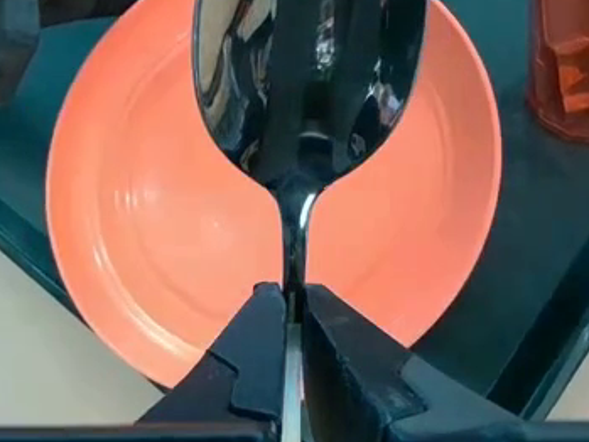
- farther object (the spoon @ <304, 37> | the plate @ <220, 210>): the plate
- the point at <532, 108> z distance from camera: 29.3 centimetres
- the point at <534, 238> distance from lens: 28.4 centimetres
